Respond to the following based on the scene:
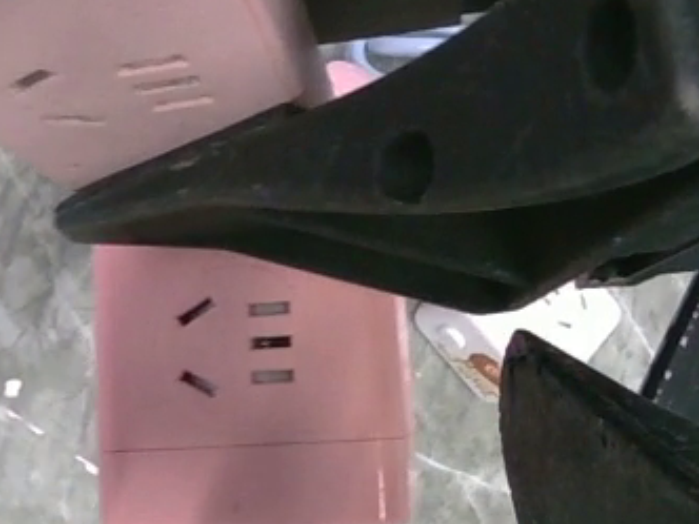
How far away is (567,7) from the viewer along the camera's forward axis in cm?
7.9

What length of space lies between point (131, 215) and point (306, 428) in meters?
0.054

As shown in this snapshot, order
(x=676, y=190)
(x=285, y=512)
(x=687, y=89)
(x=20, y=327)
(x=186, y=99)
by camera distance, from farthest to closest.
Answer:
(x=20, y=327) → (x=285, y=512) → (x=186, y=99) → (x=676, y=190) → (x=687, y=89)

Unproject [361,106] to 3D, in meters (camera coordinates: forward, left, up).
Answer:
(0.107, -0.001, 0.018)

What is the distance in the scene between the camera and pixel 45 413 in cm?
35.7

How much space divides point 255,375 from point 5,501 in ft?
0.742

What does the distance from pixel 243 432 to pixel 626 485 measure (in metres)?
0.085

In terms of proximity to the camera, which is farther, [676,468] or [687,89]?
[676,468]

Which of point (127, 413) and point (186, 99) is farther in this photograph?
point (127, 413)

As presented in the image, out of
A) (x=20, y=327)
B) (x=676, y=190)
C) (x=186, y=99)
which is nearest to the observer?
(x=676, y=190)

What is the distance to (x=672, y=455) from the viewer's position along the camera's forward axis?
3.75 inches

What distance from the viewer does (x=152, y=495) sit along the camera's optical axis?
167 mm

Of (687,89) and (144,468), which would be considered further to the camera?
(144,468)

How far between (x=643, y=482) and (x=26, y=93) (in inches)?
3.12

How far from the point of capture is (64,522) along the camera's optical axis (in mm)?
356

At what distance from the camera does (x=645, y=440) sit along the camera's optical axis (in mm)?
99

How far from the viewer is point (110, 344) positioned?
0.172 meters

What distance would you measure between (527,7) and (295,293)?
0.311ft

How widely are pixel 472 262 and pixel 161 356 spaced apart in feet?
0.217

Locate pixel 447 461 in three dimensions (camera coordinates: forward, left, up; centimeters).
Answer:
(42.7, -4.4, -9.2)

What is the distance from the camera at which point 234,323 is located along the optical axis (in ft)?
0.560

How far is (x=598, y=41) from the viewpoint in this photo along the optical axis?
0.077 m

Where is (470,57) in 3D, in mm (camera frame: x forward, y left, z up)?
(94, -12, 21)
